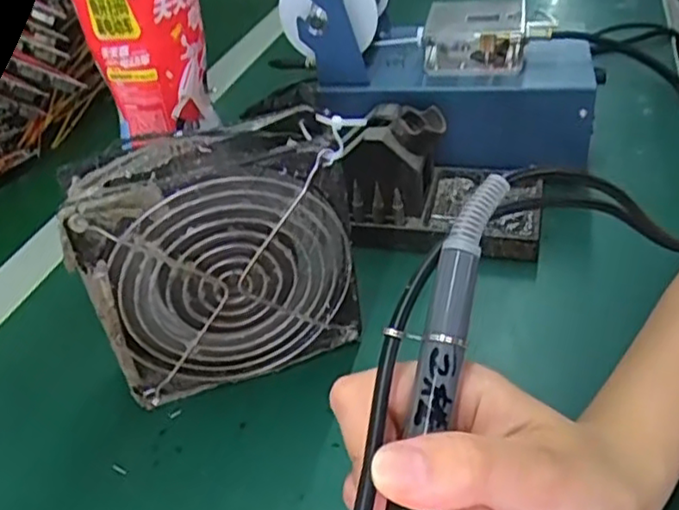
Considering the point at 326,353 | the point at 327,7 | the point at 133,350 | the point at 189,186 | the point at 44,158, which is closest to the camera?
the point at 189,186

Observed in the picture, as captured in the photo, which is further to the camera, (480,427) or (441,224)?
(441,224)

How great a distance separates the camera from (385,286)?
380 mm

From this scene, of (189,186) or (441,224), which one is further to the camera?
(441,224)

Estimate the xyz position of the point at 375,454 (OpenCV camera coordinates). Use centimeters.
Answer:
(1.0, 5.6, 18.9)

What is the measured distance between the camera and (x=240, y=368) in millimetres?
338

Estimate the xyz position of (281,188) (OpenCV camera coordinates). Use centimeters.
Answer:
(-2.5, -2.9, 28.7)

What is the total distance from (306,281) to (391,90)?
7.00 inches

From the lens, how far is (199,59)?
376mm

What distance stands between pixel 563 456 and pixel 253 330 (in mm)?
166

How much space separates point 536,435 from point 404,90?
0.282 meters

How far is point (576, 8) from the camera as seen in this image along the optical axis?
810mm

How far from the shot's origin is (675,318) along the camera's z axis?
0.931 ft

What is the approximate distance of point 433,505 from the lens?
0.186 metres

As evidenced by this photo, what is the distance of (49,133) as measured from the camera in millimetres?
601

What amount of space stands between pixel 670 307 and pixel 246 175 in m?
0.191

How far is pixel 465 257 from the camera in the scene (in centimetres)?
21.5

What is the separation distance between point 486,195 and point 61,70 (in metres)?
0.498

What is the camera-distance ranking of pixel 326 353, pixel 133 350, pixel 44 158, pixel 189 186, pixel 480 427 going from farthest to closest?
pixel 44 158 → pixel 326 353 → pixel 133 350 → pixel 189 186 → pixel 480 427

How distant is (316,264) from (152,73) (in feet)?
0.465

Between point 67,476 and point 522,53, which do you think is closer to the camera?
point 67,476

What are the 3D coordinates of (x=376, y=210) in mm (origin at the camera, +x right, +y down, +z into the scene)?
(23, -27, 412)

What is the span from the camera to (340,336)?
352 millimetres
